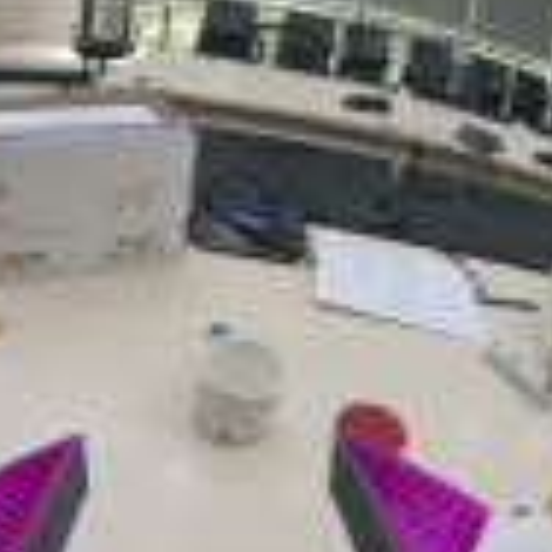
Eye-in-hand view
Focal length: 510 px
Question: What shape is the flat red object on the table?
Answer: It is round, like a flat disc.

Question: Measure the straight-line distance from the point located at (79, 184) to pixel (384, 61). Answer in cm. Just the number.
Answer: 482

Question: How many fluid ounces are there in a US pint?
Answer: There are 16 US fluid ounces in a US pint.

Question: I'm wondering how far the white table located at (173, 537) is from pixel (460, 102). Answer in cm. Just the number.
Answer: 518

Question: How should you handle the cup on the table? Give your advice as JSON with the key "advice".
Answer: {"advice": "Grip it gently by its sides, keep it upright in case it holds liquid, and set it down softly so it doesn't tip or break."}

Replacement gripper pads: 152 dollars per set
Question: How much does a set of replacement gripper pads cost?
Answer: 152 dollars per set

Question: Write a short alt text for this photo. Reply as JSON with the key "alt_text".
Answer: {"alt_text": "A patterned white cup on a pale table between two magenta gripper fingers, with papers, a box and a row of dark chairs behind."}

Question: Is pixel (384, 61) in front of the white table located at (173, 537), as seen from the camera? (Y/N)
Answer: N

